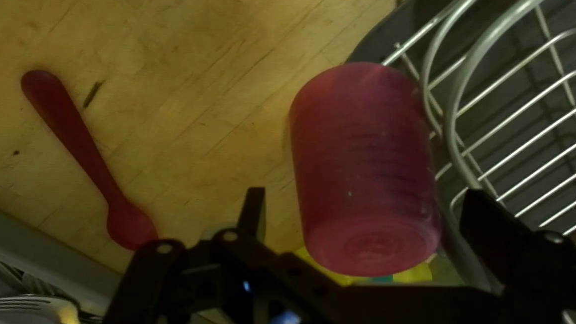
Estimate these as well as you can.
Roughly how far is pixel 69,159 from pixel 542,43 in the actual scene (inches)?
About 12.2 in.

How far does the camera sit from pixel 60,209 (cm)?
The depth is 27.0 cm.

